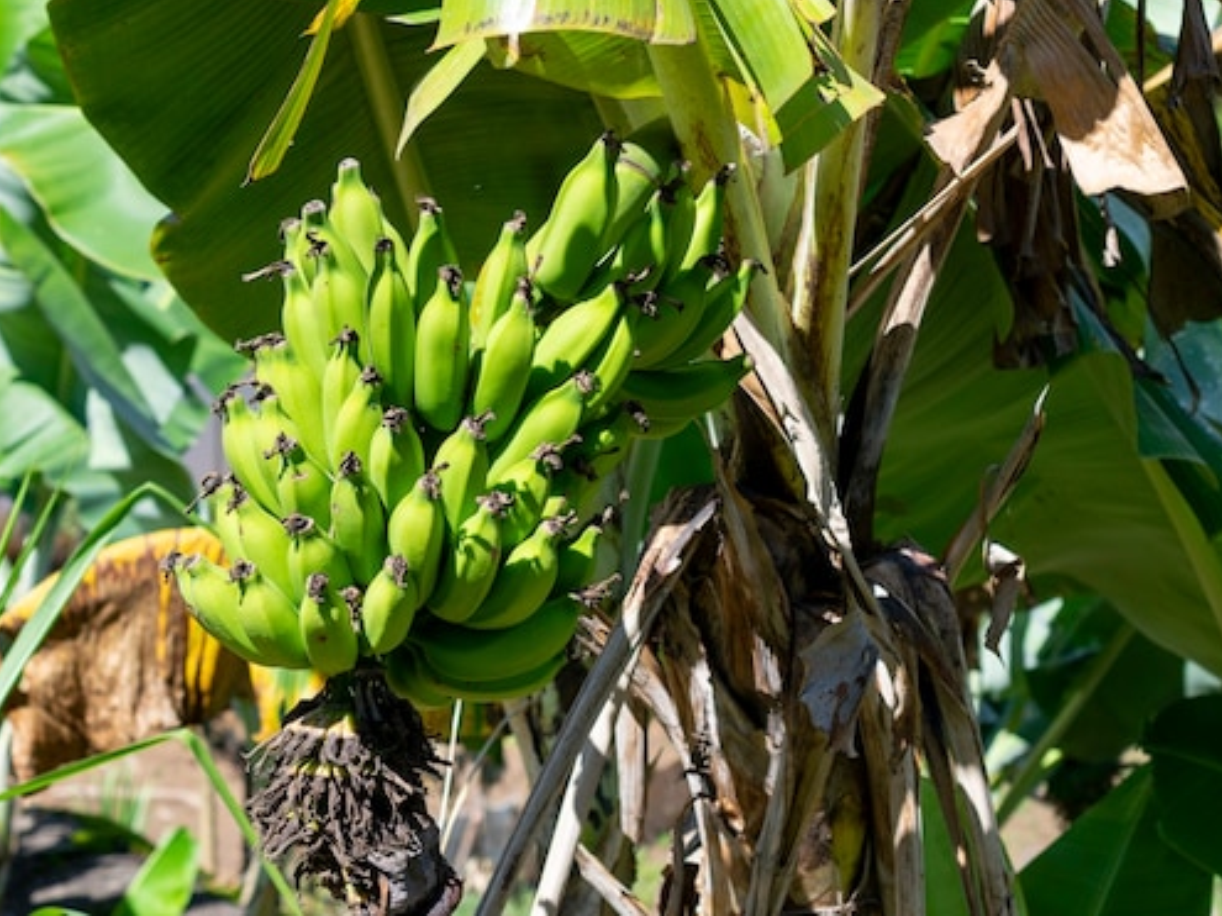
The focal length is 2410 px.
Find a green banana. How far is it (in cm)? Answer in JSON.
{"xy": [687, 277], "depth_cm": 187.7}
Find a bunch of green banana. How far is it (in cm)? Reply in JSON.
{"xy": [460, 425], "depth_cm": 176.2}
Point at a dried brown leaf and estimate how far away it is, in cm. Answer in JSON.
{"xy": [1084, 85], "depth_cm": 210.3}
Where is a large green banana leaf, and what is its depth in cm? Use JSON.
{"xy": [58, 290], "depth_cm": 462.9}
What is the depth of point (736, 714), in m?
2.021
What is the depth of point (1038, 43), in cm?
213.1
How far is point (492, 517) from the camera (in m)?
1.699
